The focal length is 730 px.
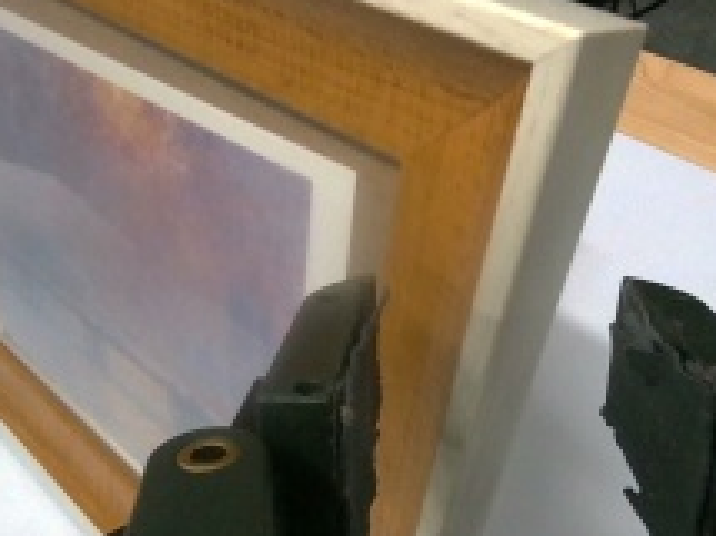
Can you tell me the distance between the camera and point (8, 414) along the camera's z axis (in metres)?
0.277

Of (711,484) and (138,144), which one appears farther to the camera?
(138,144)

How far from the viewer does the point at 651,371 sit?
0.264 feet

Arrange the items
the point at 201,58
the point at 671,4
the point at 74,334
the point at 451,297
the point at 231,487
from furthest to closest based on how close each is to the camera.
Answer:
the point at 671,4, the point at 74,334, the point at 201,58, the point at 451,297, the point at 231,487

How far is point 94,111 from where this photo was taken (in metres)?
0.172

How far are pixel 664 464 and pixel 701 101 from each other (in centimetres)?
37.4

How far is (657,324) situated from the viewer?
0.269 feet

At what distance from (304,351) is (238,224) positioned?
0.067 meters

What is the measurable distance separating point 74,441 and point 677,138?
0.323m

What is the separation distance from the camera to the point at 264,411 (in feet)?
0.221

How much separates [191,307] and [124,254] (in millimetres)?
28

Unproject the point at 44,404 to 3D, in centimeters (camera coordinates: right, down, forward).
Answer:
(-10.7, 4.7, 25.7)

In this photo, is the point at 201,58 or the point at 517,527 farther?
the point at 517,527

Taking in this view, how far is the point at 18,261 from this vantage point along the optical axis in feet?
0.782

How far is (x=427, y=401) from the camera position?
0.333 feet

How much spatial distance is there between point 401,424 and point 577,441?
165mm

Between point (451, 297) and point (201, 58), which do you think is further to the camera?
point (201, 58)

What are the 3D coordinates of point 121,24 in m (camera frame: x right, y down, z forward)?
(-0.044, -0.046, 0.144)

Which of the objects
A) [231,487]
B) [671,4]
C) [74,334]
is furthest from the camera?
[671,4]

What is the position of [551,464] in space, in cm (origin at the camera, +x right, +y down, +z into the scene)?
(6.8, 6.9, 24.6)

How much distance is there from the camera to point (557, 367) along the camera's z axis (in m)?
0.272

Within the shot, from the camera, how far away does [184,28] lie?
12.4cm

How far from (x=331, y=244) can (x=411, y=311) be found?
20mm
